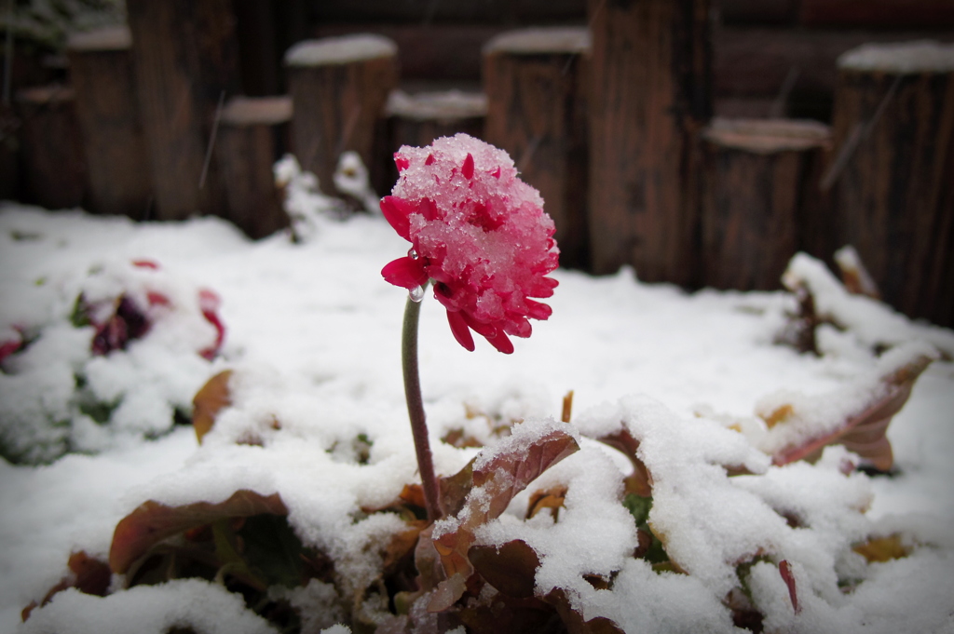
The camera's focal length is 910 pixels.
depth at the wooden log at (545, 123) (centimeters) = 73
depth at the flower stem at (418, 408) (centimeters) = 29
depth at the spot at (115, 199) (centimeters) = 95
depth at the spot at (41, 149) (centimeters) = 99
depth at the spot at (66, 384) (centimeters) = 45
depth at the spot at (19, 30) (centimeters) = 105
